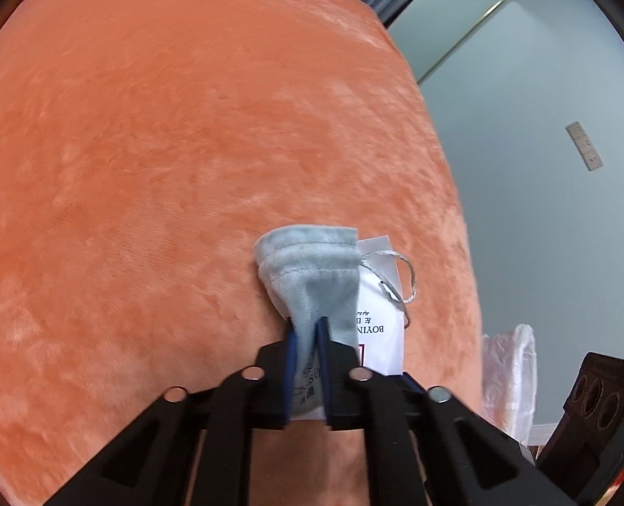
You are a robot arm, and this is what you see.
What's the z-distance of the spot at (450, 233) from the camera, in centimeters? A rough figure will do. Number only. 28
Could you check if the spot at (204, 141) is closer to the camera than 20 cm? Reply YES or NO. YES
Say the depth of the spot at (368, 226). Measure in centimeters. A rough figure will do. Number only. 21
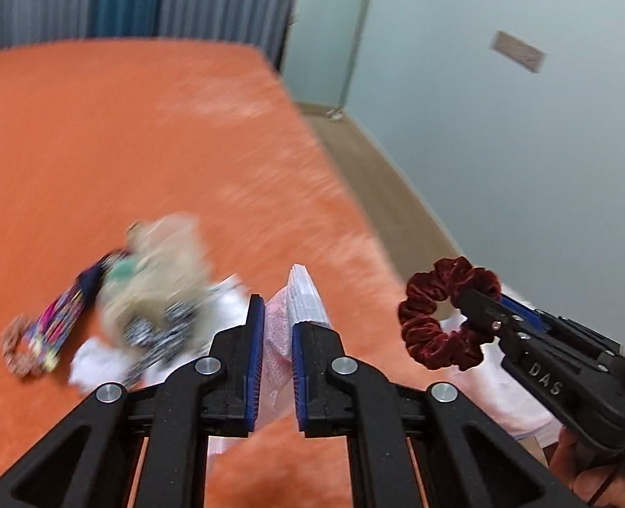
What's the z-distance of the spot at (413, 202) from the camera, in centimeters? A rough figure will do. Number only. 157
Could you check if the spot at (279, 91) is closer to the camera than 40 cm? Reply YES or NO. NO
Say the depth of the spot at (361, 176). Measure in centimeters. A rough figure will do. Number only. 168
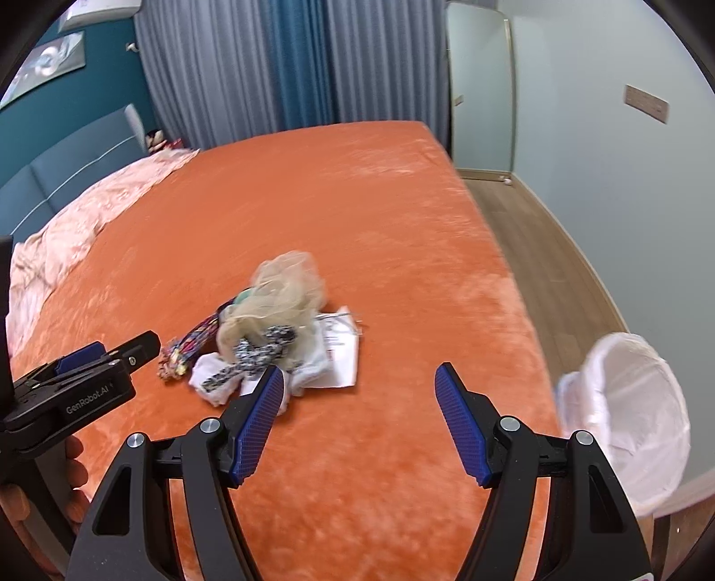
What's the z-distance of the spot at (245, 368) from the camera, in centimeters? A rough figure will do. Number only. 26
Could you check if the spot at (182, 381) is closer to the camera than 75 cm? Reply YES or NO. YES
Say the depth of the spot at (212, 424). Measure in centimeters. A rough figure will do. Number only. 8
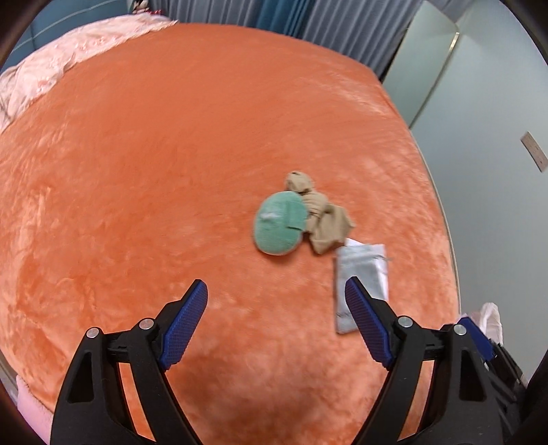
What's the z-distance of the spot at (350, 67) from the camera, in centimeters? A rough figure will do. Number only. 81
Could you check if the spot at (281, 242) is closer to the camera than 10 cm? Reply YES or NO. NO
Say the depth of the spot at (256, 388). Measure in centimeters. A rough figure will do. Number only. 16
